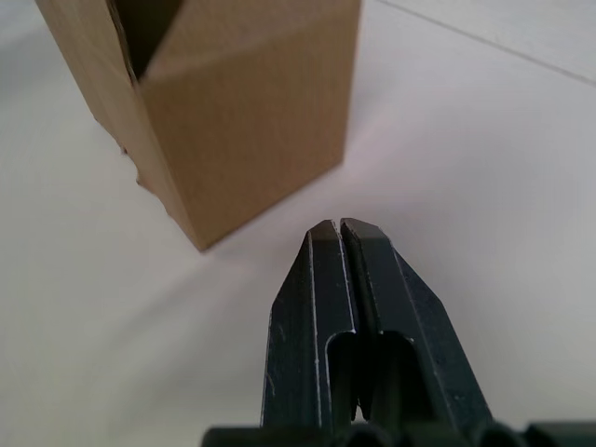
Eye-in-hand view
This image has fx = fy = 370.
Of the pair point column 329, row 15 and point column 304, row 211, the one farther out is point column 304, row 211.
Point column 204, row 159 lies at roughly 10 cm from the camera.
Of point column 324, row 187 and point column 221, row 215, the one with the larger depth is point column 324, row 187.
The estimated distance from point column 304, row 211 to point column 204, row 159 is 5 cm.
